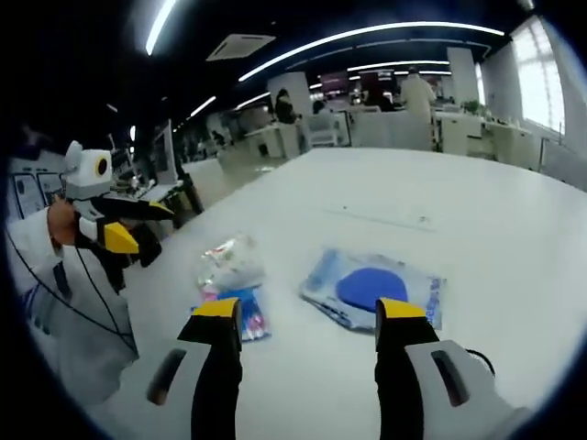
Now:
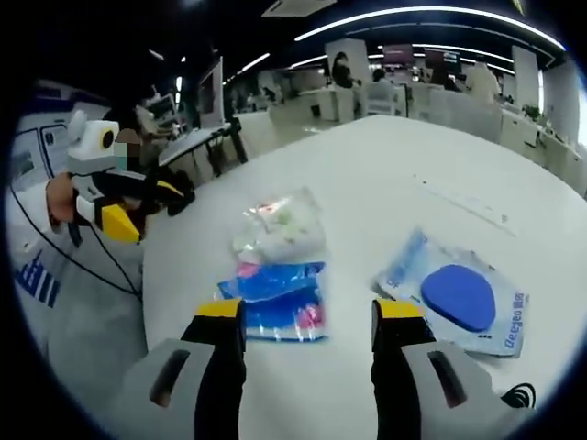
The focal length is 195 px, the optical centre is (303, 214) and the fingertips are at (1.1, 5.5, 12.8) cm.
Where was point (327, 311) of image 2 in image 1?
[268, 316]
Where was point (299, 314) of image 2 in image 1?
[248, 322]
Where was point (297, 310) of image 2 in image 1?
[247, 319]
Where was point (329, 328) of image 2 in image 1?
[271, 328]
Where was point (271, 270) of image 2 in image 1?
[226, 295]
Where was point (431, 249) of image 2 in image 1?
[342, 260]
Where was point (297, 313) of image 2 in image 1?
[247, 321]
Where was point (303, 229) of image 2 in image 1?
[242, 261]
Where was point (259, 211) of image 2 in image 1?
[211, 253]
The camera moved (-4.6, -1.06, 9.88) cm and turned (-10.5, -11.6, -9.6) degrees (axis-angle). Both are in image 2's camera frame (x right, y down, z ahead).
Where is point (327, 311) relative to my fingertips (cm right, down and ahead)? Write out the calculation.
Match in image 1: (268, 316)
Lens distortion: too large to triangulate
Depth ≈ 20.2 cm
Right of the camera ≈ 2.8 cm
Down from the camera ≈ 11.2 cm
From the fingertips = (right, down, depth) − fingertips = (2.8, 11.2, 20.2) − (1.1, 5.5, 12.8) = (1.7, 5.7, 7.4) cm
Would closing now pinch that exact spot? no
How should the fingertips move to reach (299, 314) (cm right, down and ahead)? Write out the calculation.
Match in image 1: (248, 322)
Lens distortion: too large to triangulate
Depth ≈ 19.9 cm
Right of the camera ≈ -0.5 cm
Down from the camera ≈ 11.4 cm
From the fingertips = (right, down, depth) − fingertips = (-0.5, 11.4, 19.9) − (1.1, 5.5, 12.8) = (-1.6, 5.9, 7.1) cm
Would closing now pinch that exact spot? no
